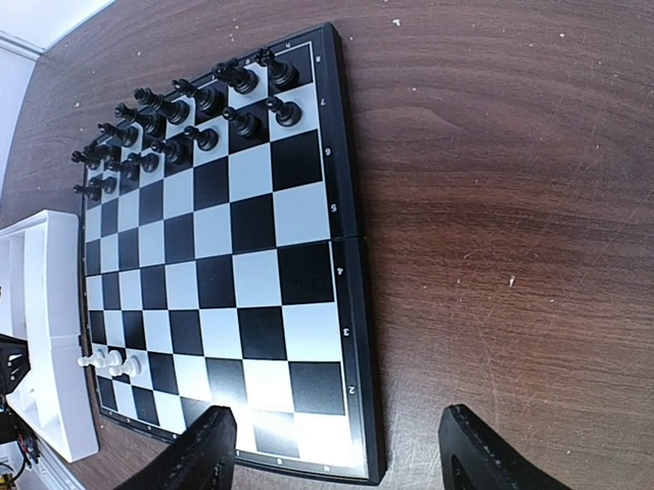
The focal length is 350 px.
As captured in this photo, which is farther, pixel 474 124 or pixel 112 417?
pixel 112 417

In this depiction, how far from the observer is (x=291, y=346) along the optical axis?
18.5 centimetres

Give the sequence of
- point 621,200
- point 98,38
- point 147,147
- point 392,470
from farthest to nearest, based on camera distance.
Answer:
point 98,38 → point 147,147 → point 392,470 → point 621,200

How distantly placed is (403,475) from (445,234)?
0.143 metres

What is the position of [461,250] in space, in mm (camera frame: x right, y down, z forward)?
(67, 4, 171)

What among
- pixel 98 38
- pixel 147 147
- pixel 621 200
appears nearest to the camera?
pixel 621 200

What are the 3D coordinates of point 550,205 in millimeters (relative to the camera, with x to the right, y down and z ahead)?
(112, -19, 154)

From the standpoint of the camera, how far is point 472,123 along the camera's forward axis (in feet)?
0.564

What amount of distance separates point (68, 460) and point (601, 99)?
560mm

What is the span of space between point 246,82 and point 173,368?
0.663 feet

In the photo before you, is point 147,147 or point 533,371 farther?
point 147,147

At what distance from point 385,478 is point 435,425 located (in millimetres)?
49

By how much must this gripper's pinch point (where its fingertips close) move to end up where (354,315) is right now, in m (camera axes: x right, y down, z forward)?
(0.009, -0.017, 0.082)

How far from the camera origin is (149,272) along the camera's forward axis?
0.233 meters

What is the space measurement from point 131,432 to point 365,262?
0.941 ft

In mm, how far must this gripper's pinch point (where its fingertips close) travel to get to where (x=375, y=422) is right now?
89

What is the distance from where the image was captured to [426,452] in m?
0.167

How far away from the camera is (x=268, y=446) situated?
187 millimetres

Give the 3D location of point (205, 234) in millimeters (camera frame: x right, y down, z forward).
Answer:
(-81, -5, 213)

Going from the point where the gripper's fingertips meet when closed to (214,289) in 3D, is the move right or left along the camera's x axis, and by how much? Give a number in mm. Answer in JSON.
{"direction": "left", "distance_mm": 76}

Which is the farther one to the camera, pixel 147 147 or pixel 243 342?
pixel 147 147

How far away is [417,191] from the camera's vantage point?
18.2 cm

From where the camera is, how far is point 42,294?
339 mm

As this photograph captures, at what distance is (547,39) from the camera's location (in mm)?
155

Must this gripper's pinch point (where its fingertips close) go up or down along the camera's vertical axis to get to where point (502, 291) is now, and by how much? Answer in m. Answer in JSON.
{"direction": "up", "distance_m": 0.030}

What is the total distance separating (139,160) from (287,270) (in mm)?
161

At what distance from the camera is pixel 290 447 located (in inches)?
7.13
